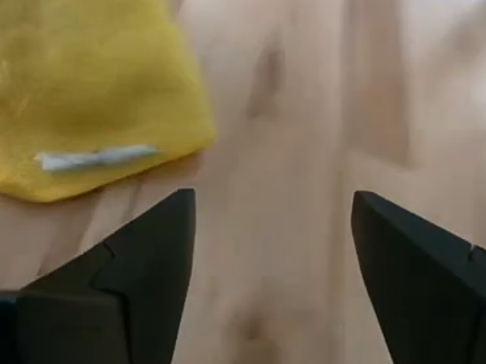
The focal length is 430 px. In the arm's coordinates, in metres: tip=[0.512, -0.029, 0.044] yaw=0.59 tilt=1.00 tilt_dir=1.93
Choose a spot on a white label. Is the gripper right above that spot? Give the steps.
White label: at (97, 158)
Going straight down, the gripper lands at: (221, 273)
Gap right in the image ~ -0.049 m
Gap up in the image ~ 0.031 m
Image right, in the arm's axes = (cos(yaw), sin(yaw)) = (cos(0.59), sin(0.59)) = (0.831, 0.556)
Image up, in the arm's axes = (-sin(yaw), cos(yaw)) = (-0.556, 0.831)
Move = gap right * image right + gap up * image up = -0.049 * (0.831, 0.556) + 0.031 * (-0.556, 0.831) = (-0.058, -0.001) m
Target = tip + move = (0.512, -0.029) + (-0.058, -0.001) = (0.454, -0.030) m
Length of the move = sqrt((-0.058)**2 + (-0.001)**2) = 0.058 m
Lined up (within 0.02 m)? 0.058 >= 0.02, so no
